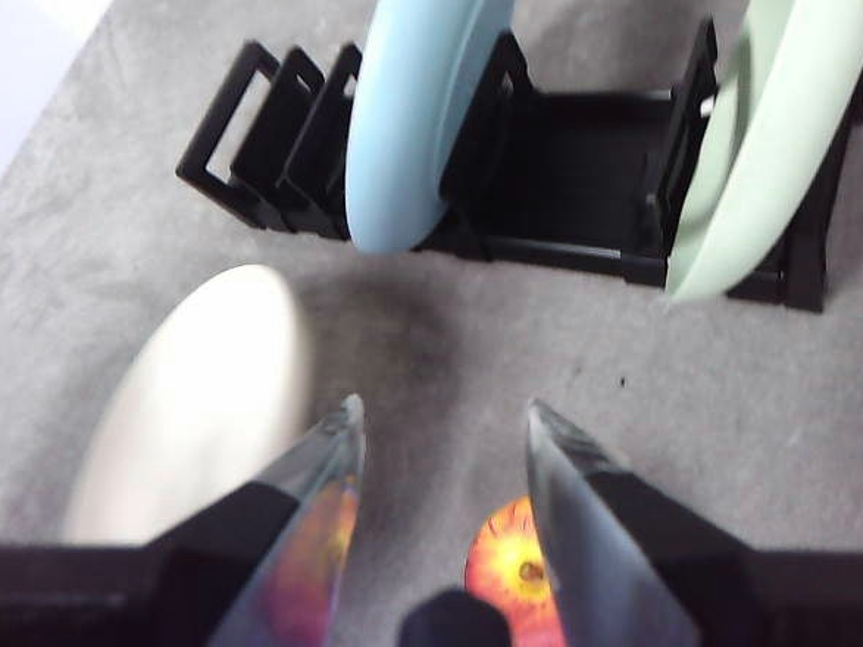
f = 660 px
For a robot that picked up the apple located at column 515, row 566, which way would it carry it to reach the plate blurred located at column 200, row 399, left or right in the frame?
Left.
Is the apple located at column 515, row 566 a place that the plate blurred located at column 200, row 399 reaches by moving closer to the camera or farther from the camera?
Closer.
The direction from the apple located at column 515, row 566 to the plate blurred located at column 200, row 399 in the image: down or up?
Up.
